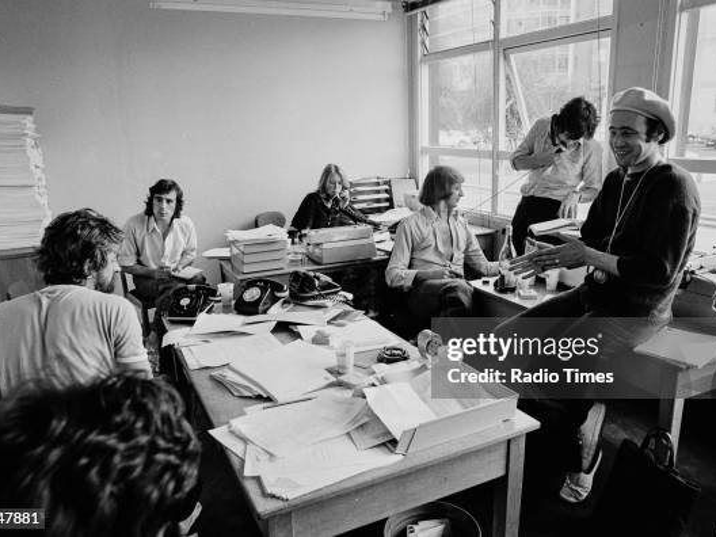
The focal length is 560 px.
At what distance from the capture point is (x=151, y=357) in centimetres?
305

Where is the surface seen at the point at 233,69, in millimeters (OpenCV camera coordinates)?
(-1104, -1767, 4946)

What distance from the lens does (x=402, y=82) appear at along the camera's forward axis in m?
5.67

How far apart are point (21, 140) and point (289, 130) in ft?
7.67

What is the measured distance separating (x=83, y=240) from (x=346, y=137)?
4041mm

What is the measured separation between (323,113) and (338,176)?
4.59 ft

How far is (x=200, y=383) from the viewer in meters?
1.83

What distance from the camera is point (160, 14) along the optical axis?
4.62 m

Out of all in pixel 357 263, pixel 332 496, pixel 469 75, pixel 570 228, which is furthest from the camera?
pixel 469 75

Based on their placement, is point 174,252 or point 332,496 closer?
point 332,496

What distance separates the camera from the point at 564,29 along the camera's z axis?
392 centimetres

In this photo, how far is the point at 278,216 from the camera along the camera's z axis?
16.7 feet

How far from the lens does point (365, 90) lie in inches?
217

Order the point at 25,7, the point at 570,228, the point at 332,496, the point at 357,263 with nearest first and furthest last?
the point at 332,496 → the point at 570,228 → the point at 357,263 → the point at 25,7

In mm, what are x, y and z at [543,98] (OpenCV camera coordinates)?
(1456, -1339, 4383)

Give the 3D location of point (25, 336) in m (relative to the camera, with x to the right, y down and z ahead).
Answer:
(-0.94, 0.19, 1.57)

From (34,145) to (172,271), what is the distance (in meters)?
1.47

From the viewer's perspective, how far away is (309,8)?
15.7 ft

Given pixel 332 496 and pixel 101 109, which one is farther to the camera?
pixel 101 109

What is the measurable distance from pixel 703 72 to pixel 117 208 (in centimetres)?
435

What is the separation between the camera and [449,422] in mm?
1424

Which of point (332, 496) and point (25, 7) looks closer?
point (332, 496)

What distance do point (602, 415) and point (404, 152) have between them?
4059mm
